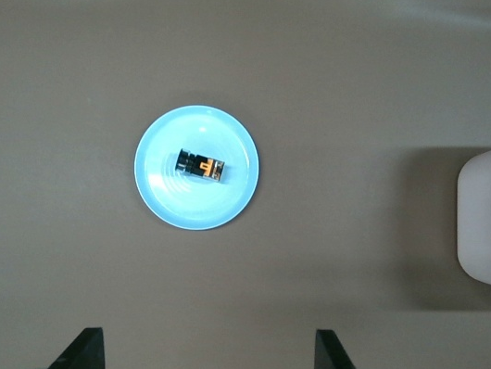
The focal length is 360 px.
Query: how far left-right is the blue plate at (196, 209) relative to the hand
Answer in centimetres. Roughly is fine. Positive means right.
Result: -4
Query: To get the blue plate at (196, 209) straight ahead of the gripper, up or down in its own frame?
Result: up
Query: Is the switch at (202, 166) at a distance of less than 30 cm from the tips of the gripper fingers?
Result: no
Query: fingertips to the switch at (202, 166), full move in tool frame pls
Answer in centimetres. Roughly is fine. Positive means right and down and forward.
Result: -3, -10, 36
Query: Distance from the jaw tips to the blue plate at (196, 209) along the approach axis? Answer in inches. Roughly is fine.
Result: 15
